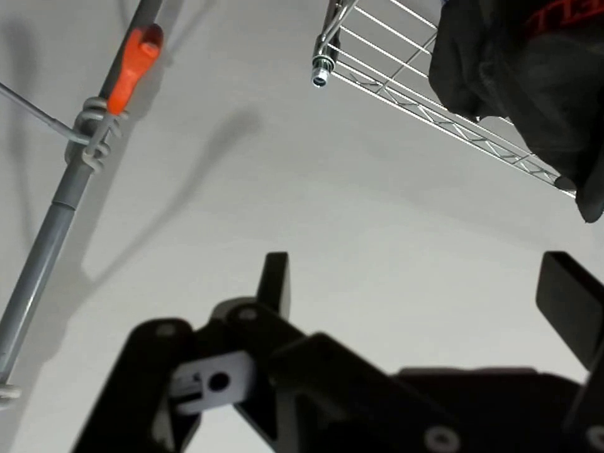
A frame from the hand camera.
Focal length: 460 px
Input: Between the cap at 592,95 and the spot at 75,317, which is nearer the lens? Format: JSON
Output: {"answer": "cap at 592,95"}
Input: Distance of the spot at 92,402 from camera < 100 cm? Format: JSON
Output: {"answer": true}
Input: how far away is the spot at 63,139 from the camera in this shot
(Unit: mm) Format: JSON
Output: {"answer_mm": 766}
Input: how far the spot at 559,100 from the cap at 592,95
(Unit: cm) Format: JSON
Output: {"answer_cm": 2.2}
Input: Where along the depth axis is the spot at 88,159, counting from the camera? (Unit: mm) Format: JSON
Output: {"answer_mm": 600}
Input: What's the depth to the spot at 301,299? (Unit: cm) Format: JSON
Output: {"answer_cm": 78.6}
